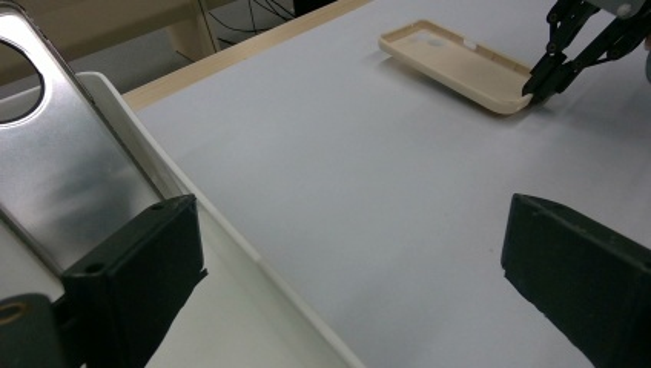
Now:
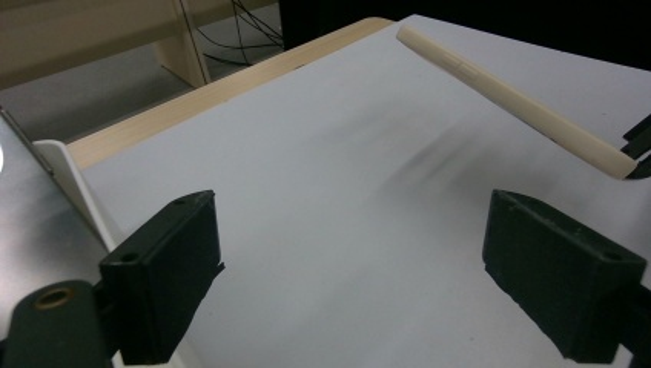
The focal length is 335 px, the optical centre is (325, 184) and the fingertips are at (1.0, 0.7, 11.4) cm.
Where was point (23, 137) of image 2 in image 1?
[68, 68]
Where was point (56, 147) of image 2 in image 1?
[98, 78]
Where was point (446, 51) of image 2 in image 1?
out of view
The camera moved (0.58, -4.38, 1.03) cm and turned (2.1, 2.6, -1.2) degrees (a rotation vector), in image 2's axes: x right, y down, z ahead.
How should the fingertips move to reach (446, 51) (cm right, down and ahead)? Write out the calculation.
In image 1: out of view, so can't triangulate
Estimated depth ≈ 21.6 cm
Right of the camera ≈ 7.9 cm
Down from the camera ≈ -8.7 cm
Offset = (right, down, depth) − fingertips = (7.9, -8.7, 21.6) − (1.0, 0.7, 11.4) = (6.9, -9.4, 10.2) cm
Between the fingers? no
